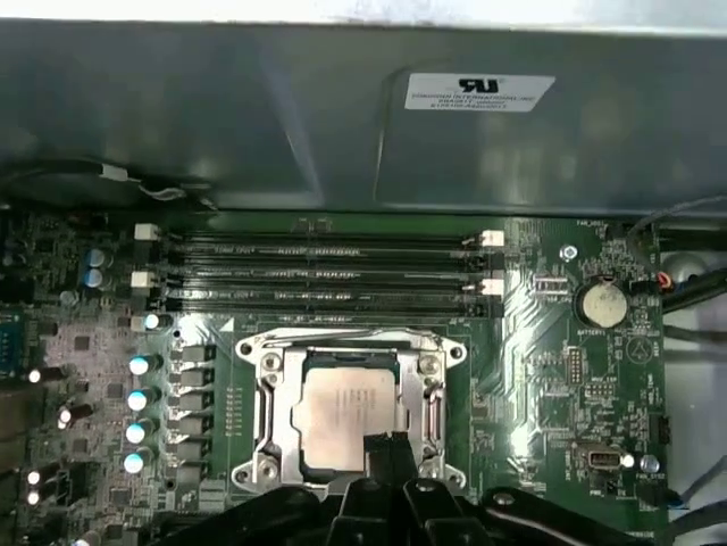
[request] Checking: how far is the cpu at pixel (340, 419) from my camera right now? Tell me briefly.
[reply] 19.2 cm from the camera.
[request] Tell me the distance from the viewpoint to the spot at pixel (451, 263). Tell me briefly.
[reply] 20.3 cm, roughly.
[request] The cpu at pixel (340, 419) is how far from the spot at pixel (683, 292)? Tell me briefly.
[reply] About 17.4 cm, straight-line.
